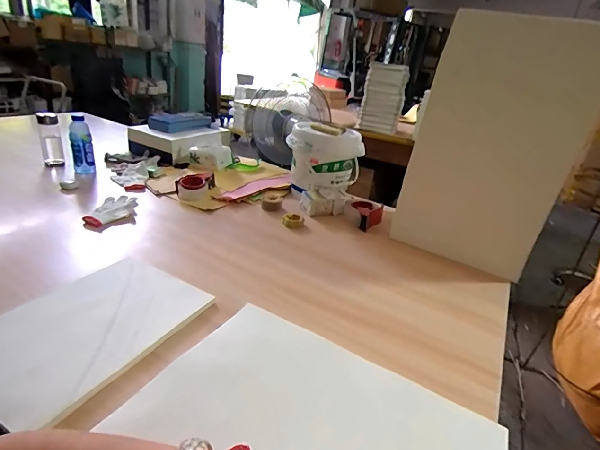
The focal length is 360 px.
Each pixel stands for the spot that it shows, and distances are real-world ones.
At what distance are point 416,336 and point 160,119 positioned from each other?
1.31m

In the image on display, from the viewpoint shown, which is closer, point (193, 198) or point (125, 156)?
point (193, 198)

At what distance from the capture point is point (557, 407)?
5.417ft

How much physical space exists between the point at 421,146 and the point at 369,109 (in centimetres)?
164.7

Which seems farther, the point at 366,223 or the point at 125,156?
the point at 125,156

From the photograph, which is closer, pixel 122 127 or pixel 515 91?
pixel 515 91

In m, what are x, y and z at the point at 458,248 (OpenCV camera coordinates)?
(0.471, 0.069, 1.076)

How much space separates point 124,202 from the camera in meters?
1.10

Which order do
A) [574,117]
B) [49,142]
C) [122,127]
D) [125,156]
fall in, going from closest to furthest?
[574,117], [49,142], [125,156], [122,127]

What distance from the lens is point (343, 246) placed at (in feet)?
3.47

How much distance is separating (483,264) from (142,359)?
35.73 inches

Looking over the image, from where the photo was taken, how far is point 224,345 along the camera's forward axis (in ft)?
1.56

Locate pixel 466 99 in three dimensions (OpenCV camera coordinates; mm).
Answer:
(443, -334, 964)

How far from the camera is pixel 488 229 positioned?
103.5 cm

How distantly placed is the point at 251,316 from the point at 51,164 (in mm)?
1188

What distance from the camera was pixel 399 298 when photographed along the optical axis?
0.85 m

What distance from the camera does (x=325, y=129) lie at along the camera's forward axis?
4.226 feet

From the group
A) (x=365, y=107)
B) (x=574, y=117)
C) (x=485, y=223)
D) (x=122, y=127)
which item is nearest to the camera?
(x=574, y=117)

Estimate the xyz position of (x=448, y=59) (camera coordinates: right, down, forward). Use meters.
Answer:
(0.382, -0.426, 0.935)

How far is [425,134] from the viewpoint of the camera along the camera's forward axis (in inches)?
40.36

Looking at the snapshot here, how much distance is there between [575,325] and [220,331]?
1.75 meters

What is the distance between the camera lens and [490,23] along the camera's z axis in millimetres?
871

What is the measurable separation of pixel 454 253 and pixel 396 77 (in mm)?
1779
